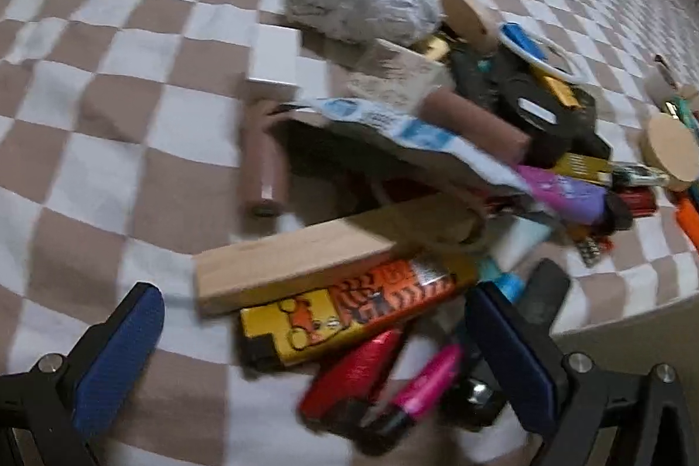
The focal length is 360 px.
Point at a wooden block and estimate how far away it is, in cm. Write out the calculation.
Pixel: (244, 274)
Opposite edges: (327, 221), (341, 279)
Size in pixels = sqrt((341 - 327)^2 + (279 - 221)^2) = 60 px
Real size ≈ 1.9 cm
Distance = focal length * real size / size in pixels = 360 * 1.9 / 60 = 11.4 cm
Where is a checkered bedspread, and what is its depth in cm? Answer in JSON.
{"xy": [43, 153], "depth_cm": 12.6}
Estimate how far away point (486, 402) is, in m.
0.097
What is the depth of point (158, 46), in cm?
16.8
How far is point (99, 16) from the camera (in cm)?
17.4
